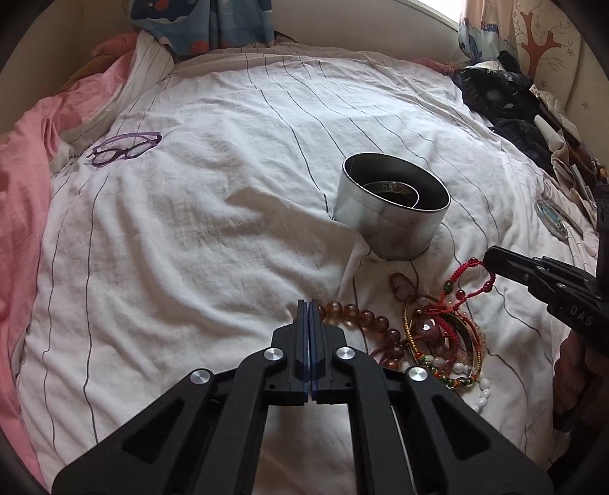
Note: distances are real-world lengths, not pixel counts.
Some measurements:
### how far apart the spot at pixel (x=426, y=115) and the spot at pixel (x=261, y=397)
My estimate is 63.9 cm.

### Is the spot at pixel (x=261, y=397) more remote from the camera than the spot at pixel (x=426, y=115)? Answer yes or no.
no

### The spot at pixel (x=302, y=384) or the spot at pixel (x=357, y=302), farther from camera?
Probably the spot at pixel (x=357, y=302).

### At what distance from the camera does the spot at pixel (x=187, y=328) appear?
The camera is 12.6 cm from the spot at pixel (x=187, y=328).

